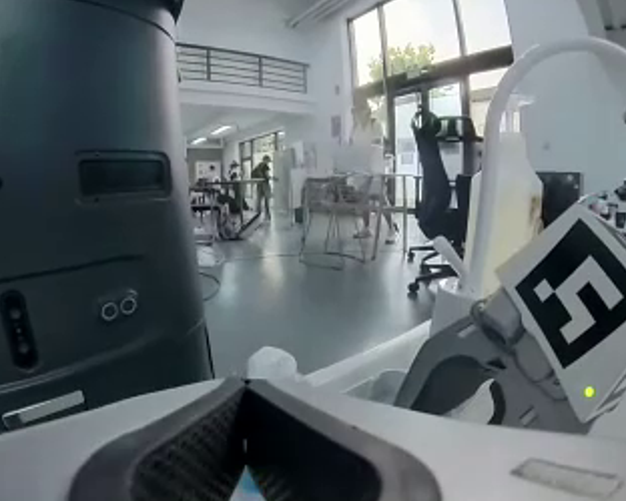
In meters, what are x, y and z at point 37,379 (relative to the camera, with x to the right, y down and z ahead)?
(-0.291, 0.151, 0.231)

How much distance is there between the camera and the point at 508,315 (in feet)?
0.620

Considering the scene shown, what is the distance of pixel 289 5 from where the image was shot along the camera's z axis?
510.5 centimetres

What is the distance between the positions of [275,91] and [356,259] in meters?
4.318

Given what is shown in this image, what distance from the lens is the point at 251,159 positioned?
18.356 feet

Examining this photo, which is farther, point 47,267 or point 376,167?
point 376,167

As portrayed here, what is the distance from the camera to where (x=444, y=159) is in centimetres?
222.3

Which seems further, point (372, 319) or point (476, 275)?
point (372, 319)

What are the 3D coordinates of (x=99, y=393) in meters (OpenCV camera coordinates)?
(-0.254, 0.185, 0.295)

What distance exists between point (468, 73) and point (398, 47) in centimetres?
142.1

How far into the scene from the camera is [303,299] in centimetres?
194.0

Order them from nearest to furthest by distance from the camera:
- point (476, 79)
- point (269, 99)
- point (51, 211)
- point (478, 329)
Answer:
point (478, 329)
point (51, 211)
point (476, 79)
point (269, 99)

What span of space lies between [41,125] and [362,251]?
2806 millimetres

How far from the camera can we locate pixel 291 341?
1448 millimetres

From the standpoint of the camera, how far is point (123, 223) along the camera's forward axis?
308 mm

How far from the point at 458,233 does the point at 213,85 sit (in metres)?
4.817

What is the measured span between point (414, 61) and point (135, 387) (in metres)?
6.078

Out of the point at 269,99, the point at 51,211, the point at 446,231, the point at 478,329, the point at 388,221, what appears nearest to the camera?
the point at 478,329

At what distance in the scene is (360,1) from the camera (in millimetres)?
4902

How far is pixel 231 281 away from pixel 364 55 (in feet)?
18.009

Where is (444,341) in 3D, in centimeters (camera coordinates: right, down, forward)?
(9.9, 6.8, 22.4)

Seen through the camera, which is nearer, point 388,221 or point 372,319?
point 372,319

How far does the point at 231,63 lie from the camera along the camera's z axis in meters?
4.850
